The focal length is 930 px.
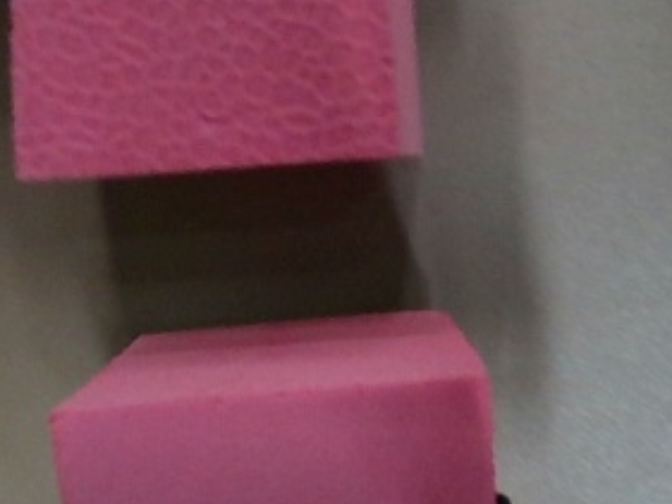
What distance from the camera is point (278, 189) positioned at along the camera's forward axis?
199 millimetres

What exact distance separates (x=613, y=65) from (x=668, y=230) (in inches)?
1.42

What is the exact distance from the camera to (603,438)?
7.70 inches

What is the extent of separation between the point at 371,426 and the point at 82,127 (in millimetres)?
62

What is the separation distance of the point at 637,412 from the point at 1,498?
0.141m

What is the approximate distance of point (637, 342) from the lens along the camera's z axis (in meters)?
0.193

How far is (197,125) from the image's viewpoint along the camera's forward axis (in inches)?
5.46

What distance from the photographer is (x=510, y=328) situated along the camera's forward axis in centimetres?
19.6

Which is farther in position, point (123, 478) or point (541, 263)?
point (541, 263)

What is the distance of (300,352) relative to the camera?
0.157 meters

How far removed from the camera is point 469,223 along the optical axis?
0.639ft

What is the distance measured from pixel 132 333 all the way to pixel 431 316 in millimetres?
66

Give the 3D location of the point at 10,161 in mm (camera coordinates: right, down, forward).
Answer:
(-71, -20, 205)

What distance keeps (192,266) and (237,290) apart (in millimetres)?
11

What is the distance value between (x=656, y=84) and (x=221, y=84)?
0.320ft

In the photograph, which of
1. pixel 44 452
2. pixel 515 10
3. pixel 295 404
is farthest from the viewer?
pixel 44 452

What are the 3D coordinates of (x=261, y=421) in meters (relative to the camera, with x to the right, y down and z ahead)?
(-0.010, 0.023, 0.127)

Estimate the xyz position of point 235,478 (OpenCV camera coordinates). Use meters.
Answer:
(-0.014, 0.031, 0.128)

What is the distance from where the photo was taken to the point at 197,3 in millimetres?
137

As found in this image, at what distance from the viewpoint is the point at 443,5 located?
0.625 feet

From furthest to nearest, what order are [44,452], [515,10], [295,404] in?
[44,452], [515,10], [295,404]

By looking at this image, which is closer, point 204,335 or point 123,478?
point 123,478

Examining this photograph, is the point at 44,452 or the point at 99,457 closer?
the point at 99,457
